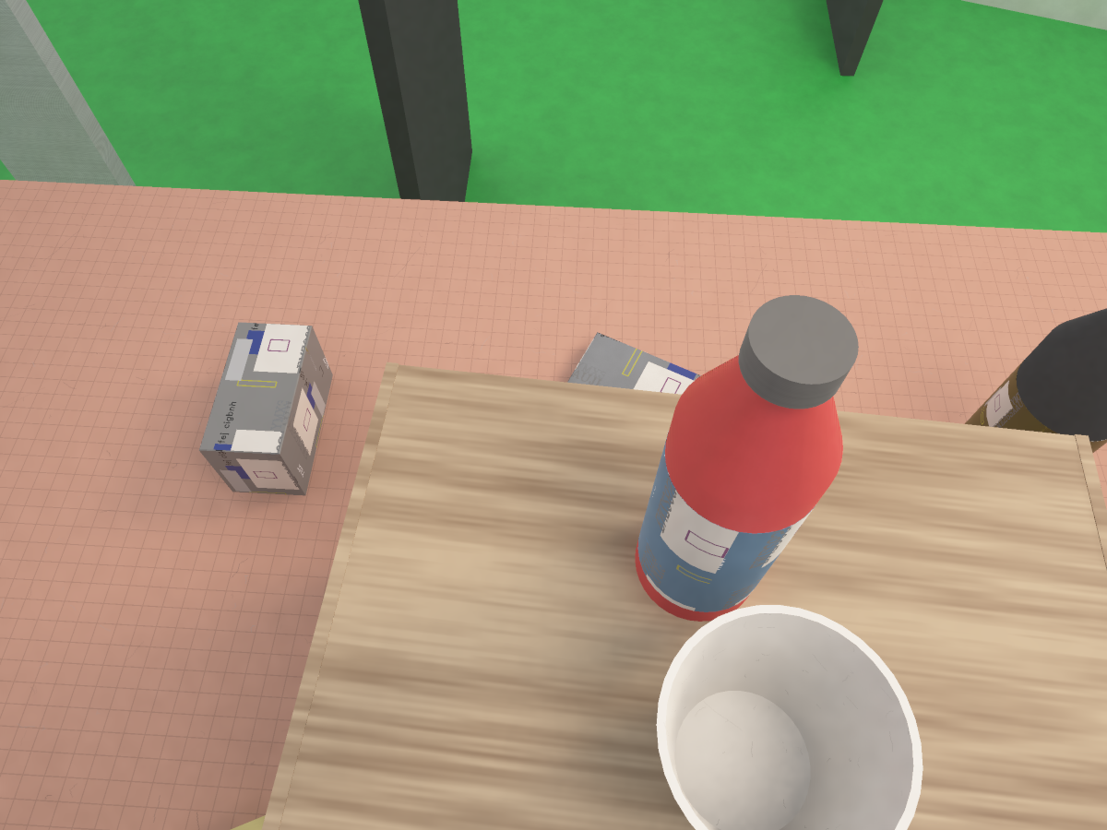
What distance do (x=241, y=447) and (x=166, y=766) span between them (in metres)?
0.23

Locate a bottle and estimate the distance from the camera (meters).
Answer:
[746,459], 0.242 meters

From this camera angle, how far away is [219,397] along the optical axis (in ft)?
2.07

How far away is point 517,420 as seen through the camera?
412 mm

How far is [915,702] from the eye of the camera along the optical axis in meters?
0.34

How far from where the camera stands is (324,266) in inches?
31.49

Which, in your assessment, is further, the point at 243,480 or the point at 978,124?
the point at 978,124

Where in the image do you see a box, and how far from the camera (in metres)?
(268, 409), 0.626 metres

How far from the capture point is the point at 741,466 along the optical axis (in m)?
0.24

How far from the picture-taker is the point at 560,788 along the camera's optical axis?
326 mm

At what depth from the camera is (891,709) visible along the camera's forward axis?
27.7 centimetres

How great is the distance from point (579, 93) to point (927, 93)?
0.97 m

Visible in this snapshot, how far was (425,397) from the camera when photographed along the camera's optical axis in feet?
1.37

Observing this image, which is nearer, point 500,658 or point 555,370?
point 500,658

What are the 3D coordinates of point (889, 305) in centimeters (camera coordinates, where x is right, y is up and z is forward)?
(33.0, 10.7, 78.2)

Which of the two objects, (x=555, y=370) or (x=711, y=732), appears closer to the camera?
(x=711, y=732)

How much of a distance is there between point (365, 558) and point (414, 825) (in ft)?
0.38

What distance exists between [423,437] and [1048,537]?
309mm

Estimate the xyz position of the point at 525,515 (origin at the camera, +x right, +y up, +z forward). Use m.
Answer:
(-0.014, -0.049, 0.386)
